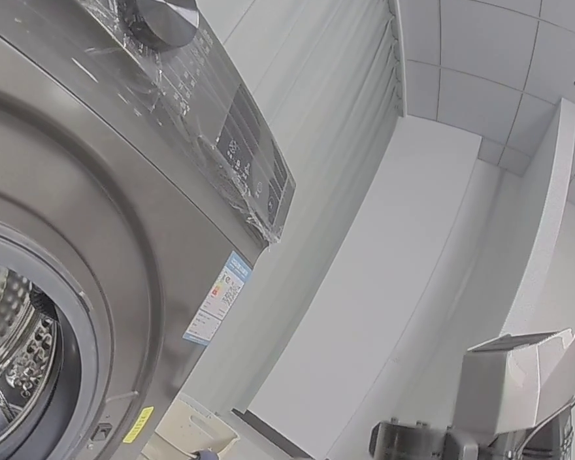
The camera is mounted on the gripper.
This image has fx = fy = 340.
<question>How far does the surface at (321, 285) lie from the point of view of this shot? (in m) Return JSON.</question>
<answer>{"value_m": 2.68}</answer>
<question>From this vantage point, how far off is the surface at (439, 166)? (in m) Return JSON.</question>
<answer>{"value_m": 2.97}</answer>
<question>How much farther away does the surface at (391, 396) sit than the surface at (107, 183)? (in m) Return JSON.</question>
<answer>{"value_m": 2.18}</answer>
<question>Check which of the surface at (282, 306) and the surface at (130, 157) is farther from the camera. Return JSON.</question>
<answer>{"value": "surface at (282, 306)"}</answer>
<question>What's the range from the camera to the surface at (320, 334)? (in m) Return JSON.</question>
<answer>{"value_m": 2.53}</answer>
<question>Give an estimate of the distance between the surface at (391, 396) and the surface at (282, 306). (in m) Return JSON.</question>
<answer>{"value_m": 1.12}</answer>
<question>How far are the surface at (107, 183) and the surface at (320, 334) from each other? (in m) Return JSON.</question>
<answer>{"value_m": 2.48}</answer>
